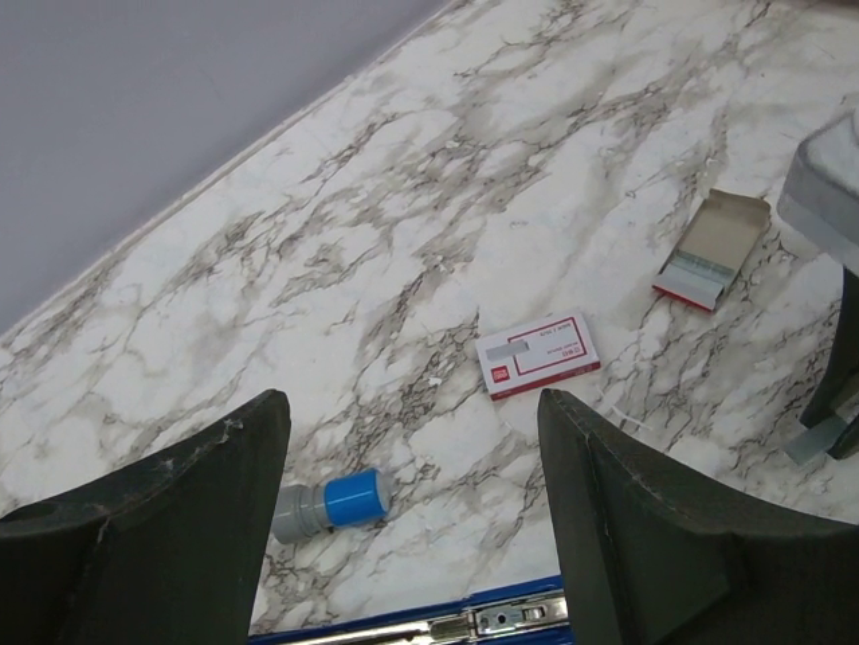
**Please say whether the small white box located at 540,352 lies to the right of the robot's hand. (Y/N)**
Y

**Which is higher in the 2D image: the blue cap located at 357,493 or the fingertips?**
The fingertips are higher in the 2D image.

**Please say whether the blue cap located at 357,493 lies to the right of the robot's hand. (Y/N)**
N

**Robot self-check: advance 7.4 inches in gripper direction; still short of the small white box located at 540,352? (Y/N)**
N

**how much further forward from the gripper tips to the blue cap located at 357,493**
Around 2.3 inches forward.

